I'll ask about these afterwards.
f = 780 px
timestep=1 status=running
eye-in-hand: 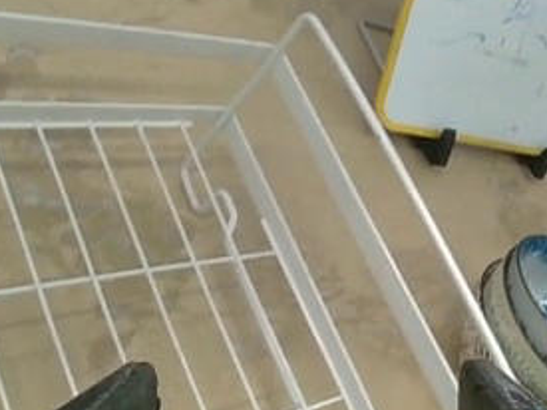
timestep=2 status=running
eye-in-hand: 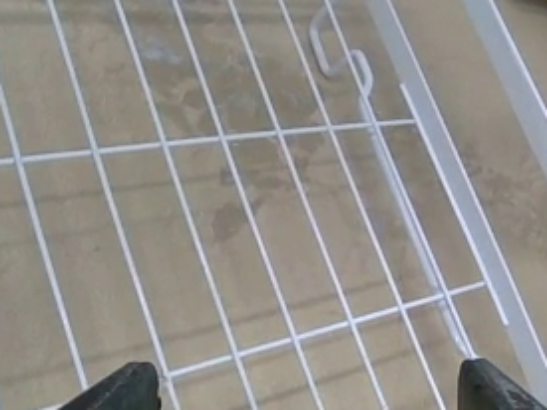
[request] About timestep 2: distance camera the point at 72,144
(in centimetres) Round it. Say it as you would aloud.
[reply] thirty-three centimetres
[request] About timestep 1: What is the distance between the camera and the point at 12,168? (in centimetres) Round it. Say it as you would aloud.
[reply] forty-one centimetres
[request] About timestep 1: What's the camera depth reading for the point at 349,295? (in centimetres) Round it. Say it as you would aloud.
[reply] forty-nine centimetres
